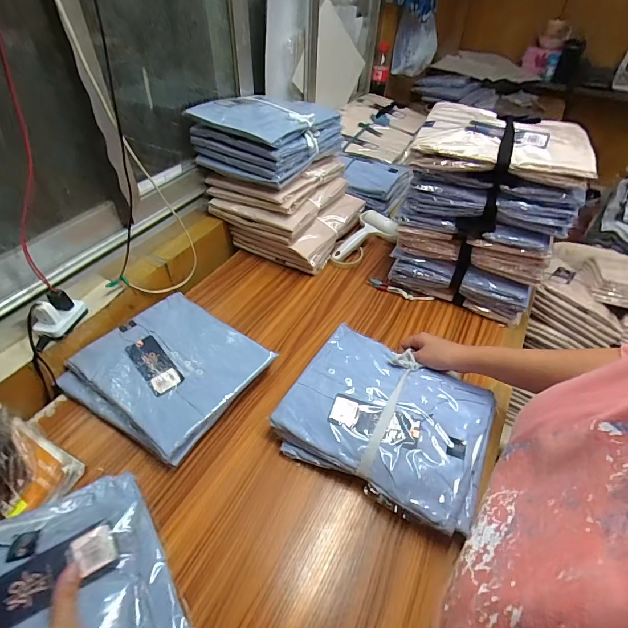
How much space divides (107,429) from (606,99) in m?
2.230

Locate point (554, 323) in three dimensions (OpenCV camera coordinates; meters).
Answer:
(0.592, 0.023, 0.907)

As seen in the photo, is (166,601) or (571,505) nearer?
(571,505)

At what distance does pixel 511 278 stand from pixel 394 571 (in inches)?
19.80

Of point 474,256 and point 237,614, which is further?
point 474,256

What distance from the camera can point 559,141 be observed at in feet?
1.825

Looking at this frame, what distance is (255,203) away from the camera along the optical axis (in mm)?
745

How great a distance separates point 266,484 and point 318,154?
639 millimetres

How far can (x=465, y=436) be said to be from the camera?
19.15 inches

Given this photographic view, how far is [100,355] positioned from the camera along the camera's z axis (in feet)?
1.891

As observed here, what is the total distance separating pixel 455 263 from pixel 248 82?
0.607 m

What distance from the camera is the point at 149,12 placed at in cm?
69.1

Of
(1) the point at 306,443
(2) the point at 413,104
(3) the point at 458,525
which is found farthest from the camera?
(2) the point at 413,104

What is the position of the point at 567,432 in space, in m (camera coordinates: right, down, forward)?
(0.169, 0.079, 0.246)

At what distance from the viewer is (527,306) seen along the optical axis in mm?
666

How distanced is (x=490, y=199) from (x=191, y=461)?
601 millimetres

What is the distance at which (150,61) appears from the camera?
73.6 centimetres

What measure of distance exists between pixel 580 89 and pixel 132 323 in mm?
2072

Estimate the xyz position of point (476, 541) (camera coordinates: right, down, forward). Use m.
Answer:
(0.111, 0.155, 0.251)

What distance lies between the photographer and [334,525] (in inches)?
18.10

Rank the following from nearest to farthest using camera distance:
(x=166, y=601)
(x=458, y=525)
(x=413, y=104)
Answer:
(x=166, y=601), (x=458, y=525), (x=413, y=104)

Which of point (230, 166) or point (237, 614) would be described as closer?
point (237, 614)

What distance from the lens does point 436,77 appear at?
5.258ft
